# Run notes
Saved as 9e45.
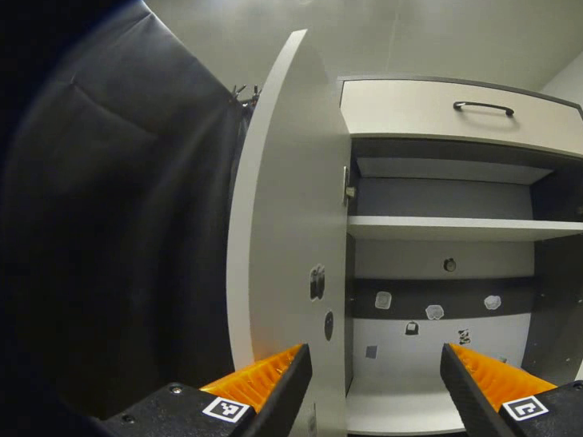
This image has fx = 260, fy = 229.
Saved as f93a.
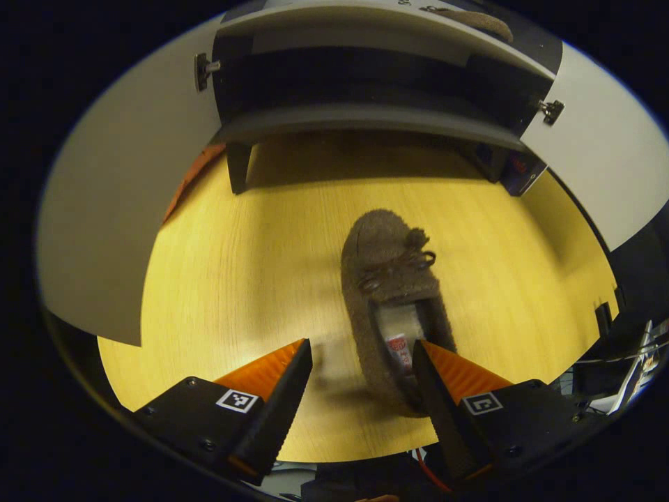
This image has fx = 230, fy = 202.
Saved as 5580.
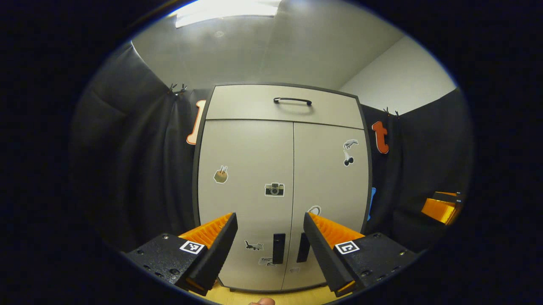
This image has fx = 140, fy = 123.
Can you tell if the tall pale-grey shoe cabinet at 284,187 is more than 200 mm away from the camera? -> yes
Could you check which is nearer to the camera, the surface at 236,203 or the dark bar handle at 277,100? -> the surface at 236,203
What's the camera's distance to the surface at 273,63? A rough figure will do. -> 1516 mm
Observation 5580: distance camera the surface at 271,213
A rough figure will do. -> 299 mm
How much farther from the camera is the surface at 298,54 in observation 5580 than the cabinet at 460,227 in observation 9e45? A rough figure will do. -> 996 mm
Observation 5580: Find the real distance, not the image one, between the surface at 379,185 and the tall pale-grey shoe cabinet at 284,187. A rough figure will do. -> 713 mm
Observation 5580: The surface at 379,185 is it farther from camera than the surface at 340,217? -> yes
